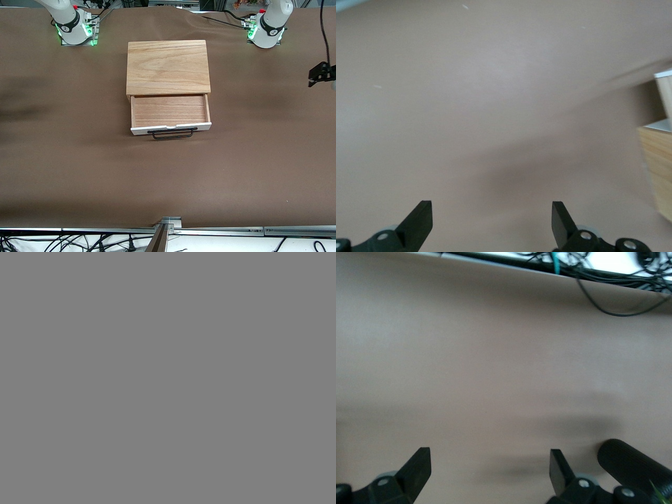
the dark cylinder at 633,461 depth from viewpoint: 0.441 m
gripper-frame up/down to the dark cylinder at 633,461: 0.153 m down
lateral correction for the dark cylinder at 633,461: right
